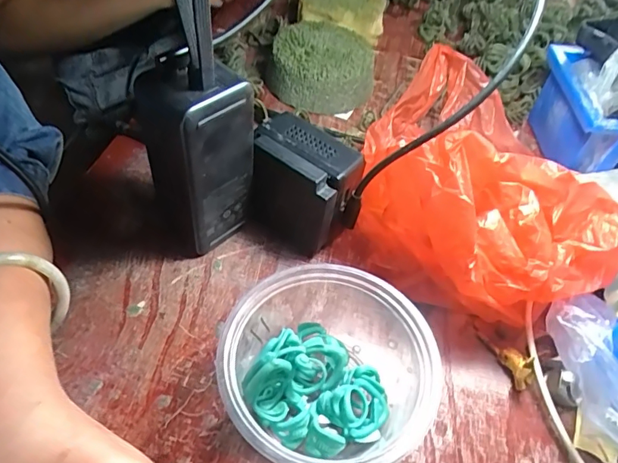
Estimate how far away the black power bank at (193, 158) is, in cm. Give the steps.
Edges: (185, 72), (197, 254)
Actual span ≈ 12.2 cm
Apparent span = √((197 - 185)² + (254 - 72)²) = 182 px
Focal length ≈ 480 px
Depth = focal length × actual span / apparent span = 480 × 12.2 / 182 = 32.2 cm
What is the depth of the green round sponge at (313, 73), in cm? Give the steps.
Edges: (266, 67), (373, 67)
Actual span ≈ 10.7 cm
Apparent span = 373 - 266 = 107 px
Depth = focal length × actual span / apparent span = 480 × 10.7 / 107 = 48.0 cm
